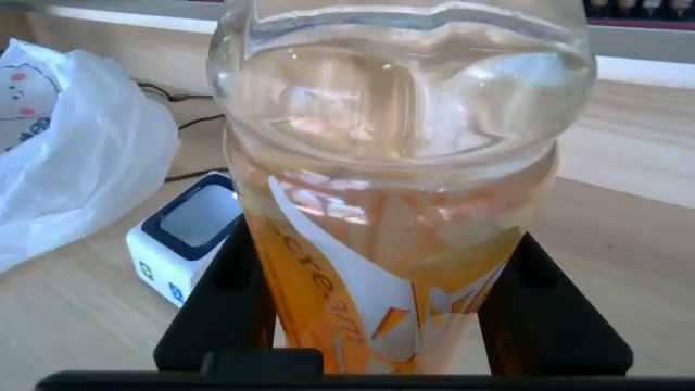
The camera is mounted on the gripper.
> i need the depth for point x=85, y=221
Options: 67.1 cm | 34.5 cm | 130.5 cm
34.5 cm
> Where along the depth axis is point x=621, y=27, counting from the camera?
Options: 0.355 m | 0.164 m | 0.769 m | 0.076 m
0.355 m
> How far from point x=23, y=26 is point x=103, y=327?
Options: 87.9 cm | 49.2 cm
87.9 cm
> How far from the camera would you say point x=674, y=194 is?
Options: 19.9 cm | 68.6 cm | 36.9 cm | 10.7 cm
36.9 cm
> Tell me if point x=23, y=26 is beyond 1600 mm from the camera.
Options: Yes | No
No
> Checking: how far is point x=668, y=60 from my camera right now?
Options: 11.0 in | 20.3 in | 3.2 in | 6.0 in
11.0 in
